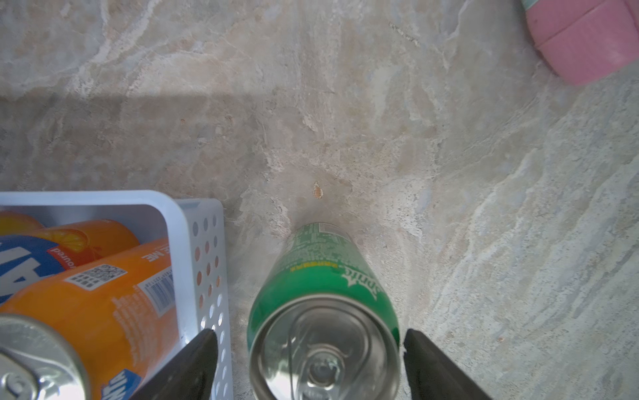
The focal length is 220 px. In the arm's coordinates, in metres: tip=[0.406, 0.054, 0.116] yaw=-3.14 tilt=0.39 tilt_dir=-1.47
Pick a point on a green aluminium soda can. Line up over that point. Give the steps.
Green aluminium soda can: at (321, 277)
Spot straight below the gripper: (310, 340)
Error right in the image ~ 0.004 m
Error up in the image ~ 0.029 m
Image right, in the arm's axes = (cos(yaw), sin(yaw)) = (cos(-3.14), sin(-3.14)) = (-1.000, -0.002)
Image up, in the arm's axes = (-sin(yaw), cos(yaw)) = (0.002, -1.000)
Move = error right * image right + error up * image up = 0.004 * (-1.000, -0.002) + 0.029 * (0.002, -1.000) = (-0.004, -0.029) m
Goal = tip + move = (0.406, 0.054) + (-0.004, -0.029) = (0.402, 0.025) m
Distance to move = sqrt((-0.004)**2 + (-0.029)**2) = 0.029 m
Lined up before moving (within 0.02 m)? 0.029 >= 0.02, so no
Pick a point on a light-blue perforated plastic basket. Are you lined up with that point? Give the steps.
Light-blue perforated plastic basket: at (204, 263)
Spot straight below the gripper: (310, 340)
Error right in the image ~ -0.067 m
Error up in the image ~ 0.018 m
Image right, in the arm's axes = (cos(yaw), sin(yaw)) = (cos(-3.14), sin(-3.14)) = (-1.000, -0.002)
Image up, in the arm's axes = (-sin(yaw), cos(yaw)) = (0.002, -1.000)
Move = error right * image right + error up * image up = -0.067 * (-1.000, -0.002) + 0.018 * (0.002, -1.000) = (0.067, -0.018) m
Goal = tip + move = (0.406, 0.054) + (0.067, -0.018) = (0.473, 0.036) m
Distance to move = sqrt(0.067**2 + (-0.018)**2) = 0.069 m
Lined up (within 0.02 m)? 0.069 >= 0.02, so no
